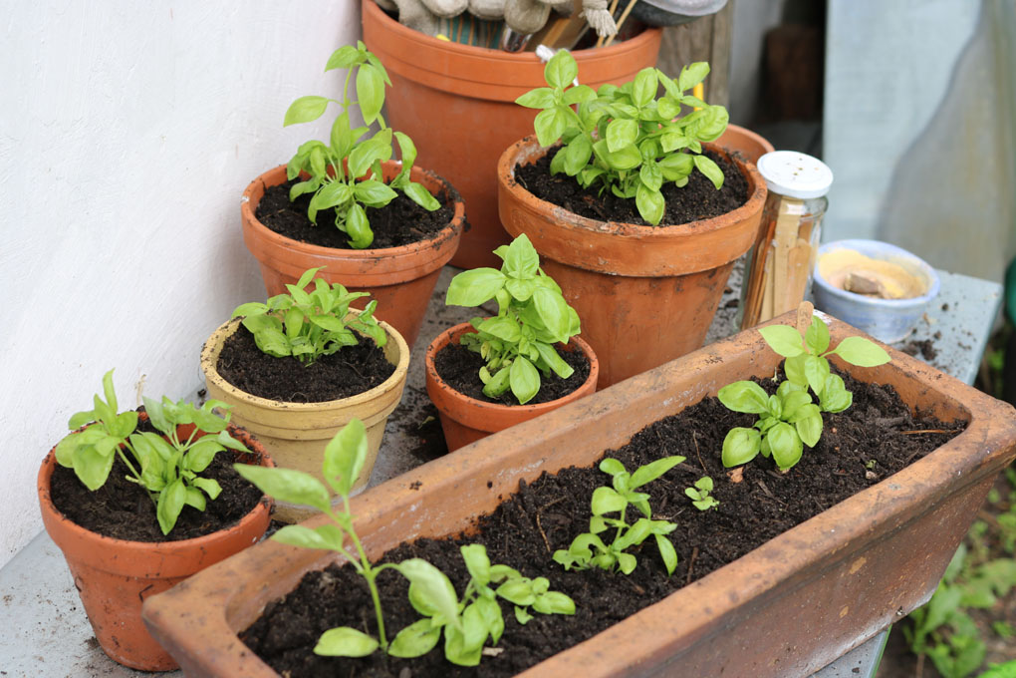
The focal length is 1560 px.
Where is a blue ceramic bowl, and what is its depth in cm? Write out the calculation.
Position in the image: (870, 307)
Endpoints: (812, 283), (929, 301)
Span in pixels = √((929 - 812)² + (301 - 283)²) = 118 px
True span ≈ 9.3 cm
Depth = focal length · true span / span in pixels = 1560 · 9.3 / 118 = 122.9 cm
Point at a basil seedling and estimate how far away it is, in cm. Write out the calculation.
Position in the image: (343, 528)
Endpoints: (294, 470), (389, 650)
Span in pixels = √((389 - 294)² + (650 - 470)²) = 204 px
True span ≈ 10.3 cm
Depth = focal length · true span / span in pixels = 1560 · 10.3 / 204 = 78.8 cm
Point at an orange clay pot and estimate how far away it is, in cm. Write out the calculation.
Position in the image: (632, 268)
Endpoints: (502, 219), (717, 301)
Span in pixels = √((717 - 502)² + (301 - 219)²) = 230 px
True span ≈ 15.9 cm
Depth = focal length · true span / span in pixels = 1560 · 15.9 / 230 = 107.8 cm
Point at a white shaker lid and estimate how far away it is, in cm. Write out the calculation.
Position in the image: (795, 173)
Endpoints: (756, 164), (831, 184)
Span in pixels = √((831 - 756)² + (184 - 164)²) = 78 px
True span ≈ 5.8 cm
Depth = focal length · true span / span in pixels = 1560 · 5.8 / 78 = 116.0 cm
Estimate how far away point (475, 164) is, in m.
1.20
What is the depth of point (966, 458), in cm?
93.3
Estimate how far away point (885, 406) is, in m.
1.01
